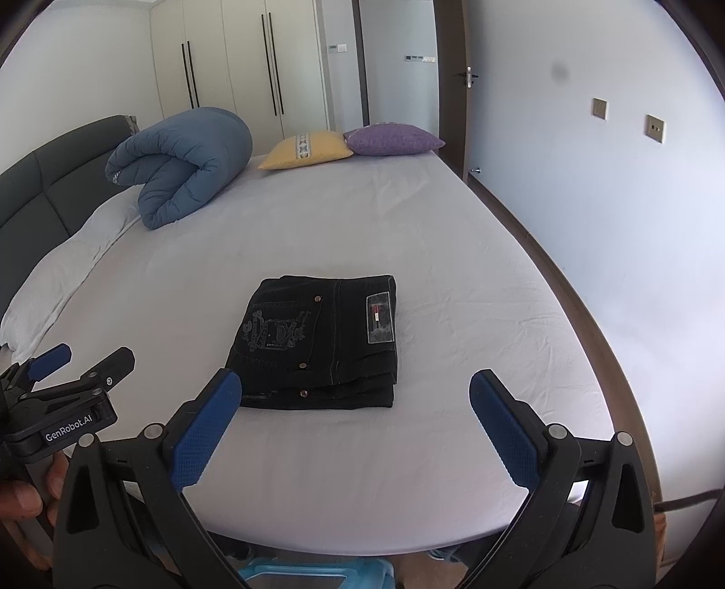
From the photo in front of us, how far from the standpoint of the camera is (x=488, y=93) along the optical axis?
1.549 metres

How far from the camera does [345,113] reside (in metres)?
2.549

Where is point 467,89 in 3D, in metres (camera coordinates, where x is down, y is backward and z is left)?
(-1.643, -1.672, -0.854)

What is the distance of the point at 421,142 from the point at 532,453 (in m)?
1.272

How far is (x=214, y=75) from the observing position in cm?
182.3

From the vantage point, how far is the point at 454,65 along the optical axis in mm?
1711

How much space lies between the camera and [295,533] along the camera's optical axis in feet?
0.811

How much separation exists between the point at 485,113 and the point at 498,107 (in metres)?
0.202

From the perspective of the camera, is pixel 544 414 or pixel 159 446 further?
pixel 544 414

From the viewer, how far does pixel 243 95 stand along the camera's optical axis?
6.694ft

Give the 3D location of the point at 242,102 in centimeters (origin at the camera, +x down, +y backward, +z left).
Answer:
(-187.5, -208.7, 114.1)

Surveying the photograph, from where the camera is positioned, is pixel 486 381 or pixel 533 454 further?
pixel 486 381

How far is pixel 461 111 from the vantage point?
1.934 m

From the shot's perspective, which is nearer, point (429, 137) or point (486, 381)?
point (486, 381)

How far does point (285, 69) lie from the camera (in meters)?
1.910

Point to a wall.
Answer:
(634, 227)

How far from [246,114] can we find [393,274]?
2.658m
